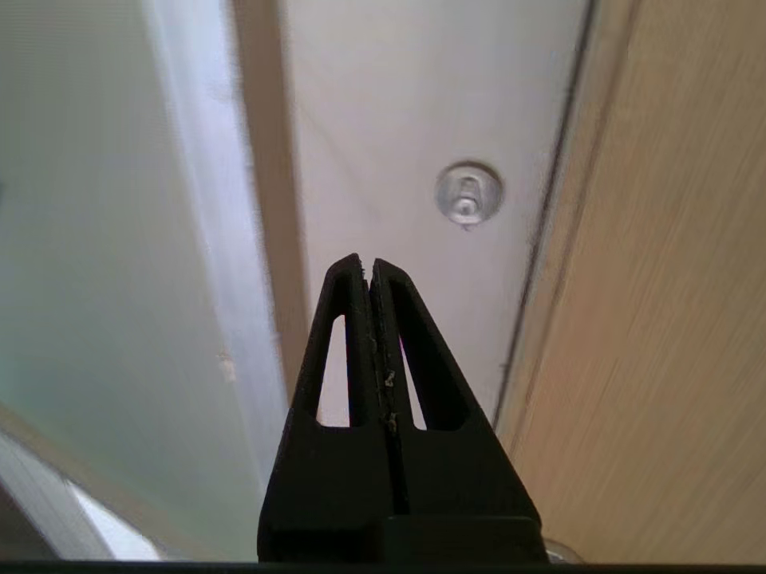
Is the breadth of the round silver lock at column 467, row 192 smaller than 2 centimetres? no
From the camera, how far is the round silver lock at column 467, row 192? Depth: 39.2 centimetres.
